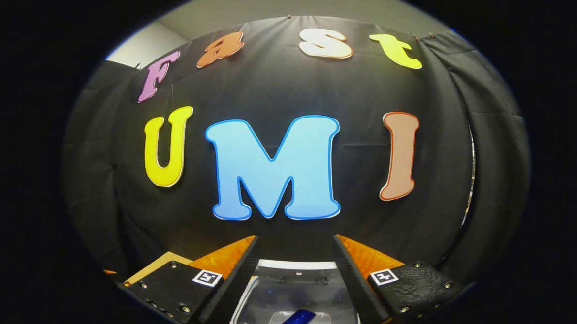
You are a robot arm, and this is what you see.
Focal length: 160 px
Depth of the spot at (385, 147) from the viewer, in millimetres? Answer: Somewhere near 366 mm.
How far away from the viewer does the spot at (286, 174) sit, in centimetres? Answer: It's 36.5 cm away.
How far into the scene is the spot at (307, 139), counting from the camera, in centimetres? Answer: Looks like 36.7 cm.
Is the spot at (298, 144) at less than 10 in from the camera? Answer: no
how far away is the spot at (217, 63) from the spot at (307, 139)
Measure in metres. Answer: Estimated: 0.453 m.
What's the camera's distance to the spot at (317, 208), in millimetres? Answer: It's 366 mm away.
